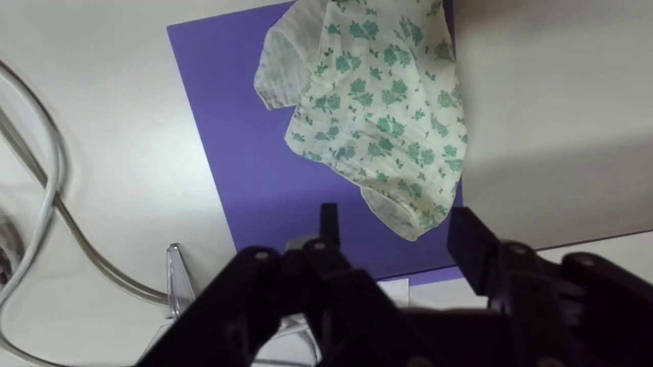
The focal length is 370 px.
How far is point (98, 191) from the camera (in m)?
0.40
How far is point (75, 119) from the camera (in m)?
0.37
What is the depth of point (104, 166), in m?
0.39
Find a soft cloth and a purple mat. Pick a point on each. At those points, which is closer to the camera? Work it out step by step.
Soft cloth: pixel (380, 111), depth ≈ 33.8 cm
Purple mat: pixel (249, 153), depth ≈ 38.4 cm
Comparison: 33.8 < 38.4
Closer to the camera: soft cloth
